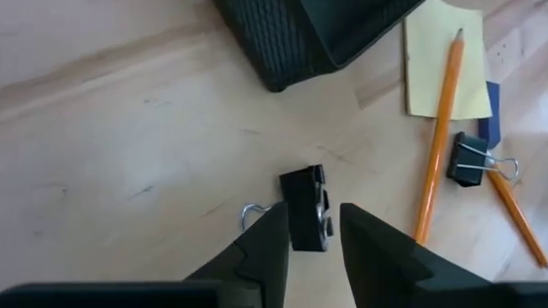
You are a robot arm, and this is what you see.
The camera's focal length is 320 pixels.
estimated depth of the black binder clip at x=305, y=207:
0.12m
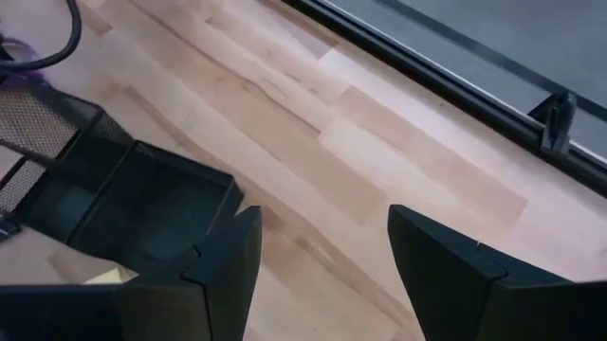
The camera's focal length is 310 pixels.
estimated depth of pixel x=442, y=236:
0.08m
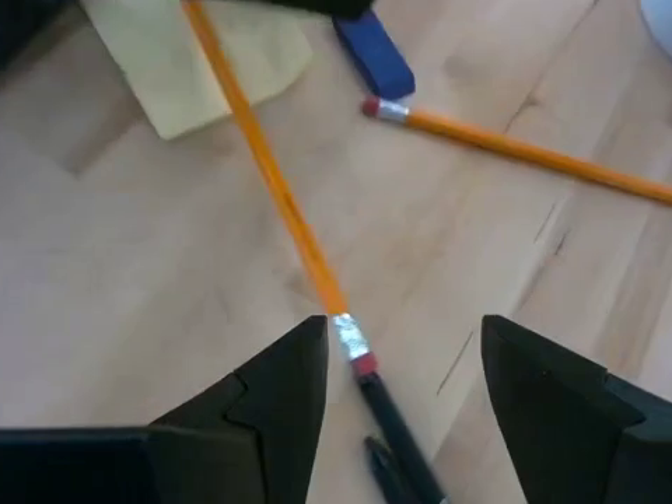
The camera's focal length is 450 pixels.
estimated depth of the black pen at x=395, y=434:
0.17m
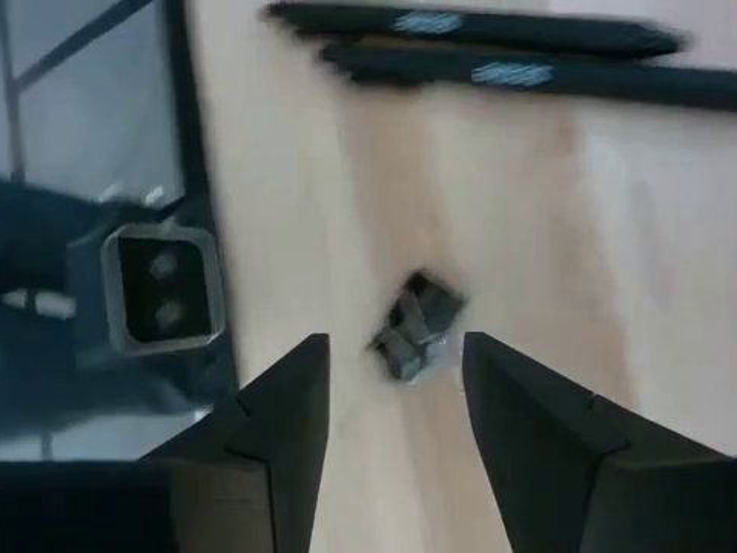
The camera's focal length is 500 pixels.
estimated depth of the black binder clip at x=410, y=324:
0.16m
